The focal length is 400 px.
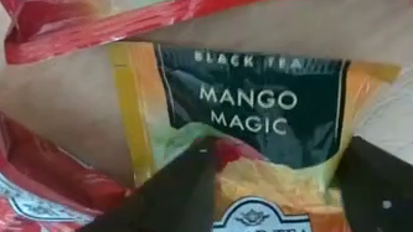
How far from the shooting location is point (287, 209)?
10.0cm

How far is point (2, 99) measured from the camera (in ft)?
0.326

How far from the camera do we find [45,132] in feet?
0.336

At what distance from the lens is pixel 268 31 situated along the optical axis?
8.3 centimetres

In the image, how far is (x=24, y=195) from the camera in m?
0.099

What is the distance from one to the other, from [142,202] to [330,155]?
0.143 feet

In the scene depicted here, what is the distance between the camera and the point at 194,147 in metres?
0.095

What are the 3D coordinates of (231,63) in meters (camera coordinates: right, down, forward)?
(0.005, -0.011, 0.084)

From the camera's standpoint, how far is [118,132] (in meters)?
0.100

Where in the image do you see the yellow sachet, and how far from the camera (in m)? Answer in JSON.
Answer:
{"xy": [270, 227], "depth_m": 0.104}

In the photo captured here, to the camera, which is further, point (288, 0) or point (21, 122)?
point (21, 122)

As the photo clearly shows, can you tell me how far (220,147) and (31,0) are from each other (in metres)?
0.051

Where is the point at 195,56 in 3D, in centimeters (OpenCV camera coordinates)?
(-0.2, -1.3, 8.5)

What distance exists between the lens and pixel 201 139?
3.70 inches

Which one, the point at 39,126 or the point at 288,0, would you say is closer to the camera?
the point at 288,0

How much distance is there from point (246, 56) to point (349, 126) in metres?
0.027
